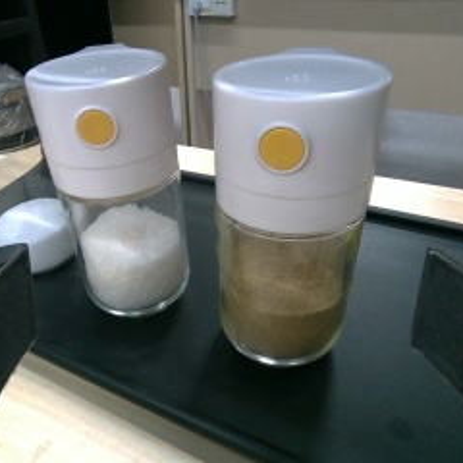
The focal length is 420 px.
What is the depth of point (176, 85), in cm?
169.3
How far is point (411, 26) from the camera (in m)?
1.245
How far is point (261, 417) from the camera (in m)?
0.181
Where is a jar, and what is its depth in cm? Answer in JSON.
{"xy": [99, 89], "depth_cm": 15.5}
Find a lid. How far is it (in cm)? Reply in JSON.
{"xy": [299, 99], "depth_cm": 12.4}
